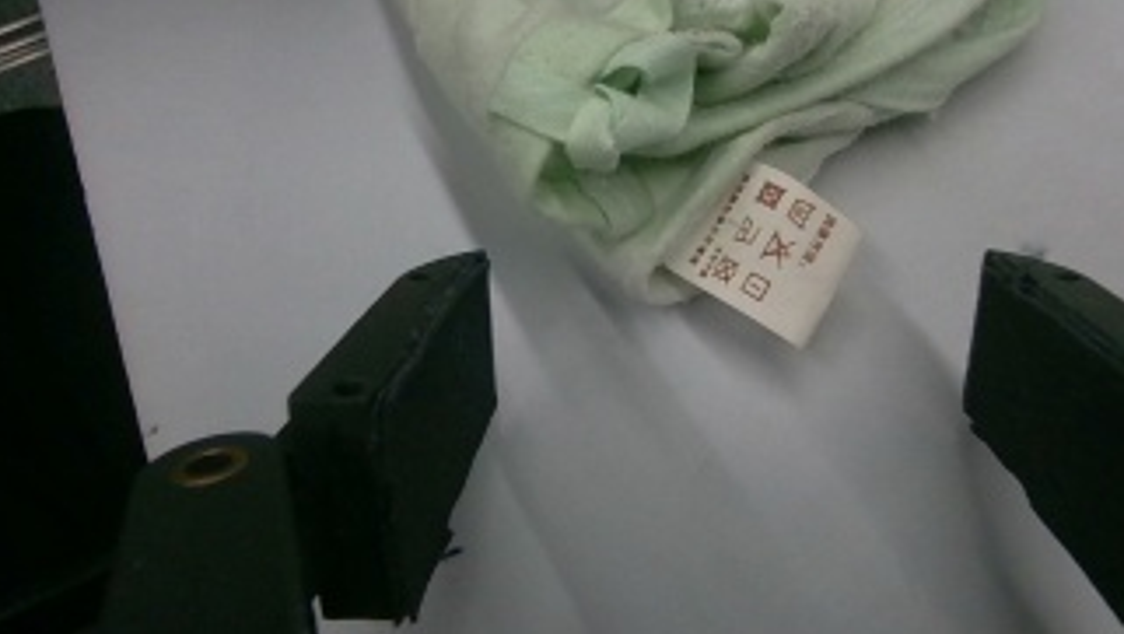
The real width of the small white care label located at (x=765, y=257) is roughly 2.3 centimeters.
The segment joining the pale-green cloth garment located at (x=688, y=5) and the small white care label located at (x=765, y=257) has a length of 4.2 centimeters.
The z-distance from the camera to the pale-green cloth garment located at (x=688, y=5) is 12.1 centimeters.
